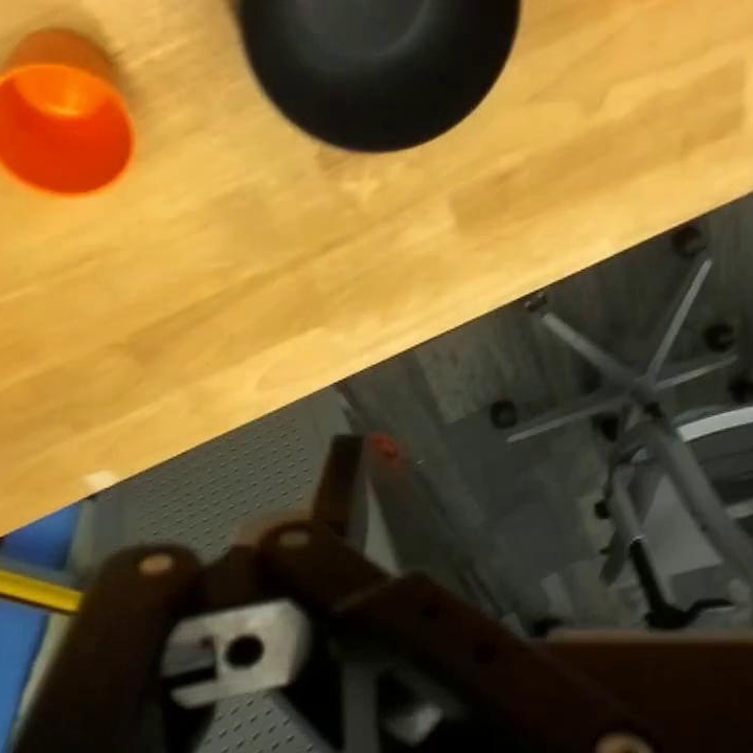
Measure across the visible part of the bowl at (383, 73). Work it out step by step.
Actual size ≈ 15.3 cm
Edges: (255, 76), (498, 76)
Apparent size = 498 - 255 = 243 px
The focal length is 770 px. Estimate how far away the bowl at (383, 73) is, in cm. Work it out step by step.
Distance from the camera = focal length · actual size / apparent size = 770 · 15.3 / 243 = 48.5 cm
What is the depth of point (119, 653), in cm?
9.0
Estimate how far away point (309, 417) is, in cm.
155.4
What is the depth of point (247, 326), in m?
0.646
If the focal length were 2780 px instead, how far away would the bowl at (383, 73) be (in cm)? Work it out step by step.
Distance from the camera = focal length · actual size / apparent size = 2780 · 15.3 / 243 = 175.0 cm
